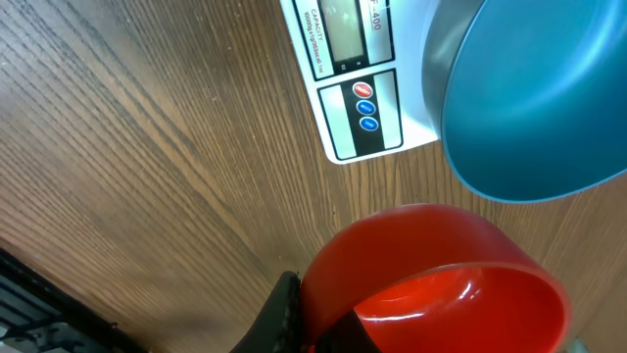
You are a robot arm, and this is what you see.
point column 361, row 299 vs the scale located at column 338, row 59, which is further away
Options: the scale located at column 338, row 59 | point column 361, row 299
the scale located at column 338, row 59
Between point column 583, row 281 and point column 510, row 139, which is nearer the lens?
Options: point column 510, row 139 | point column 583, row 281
point column 510, row 139
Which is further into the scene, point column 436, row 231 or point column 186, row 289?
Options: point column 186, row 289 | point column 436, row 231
point column 186, row 289
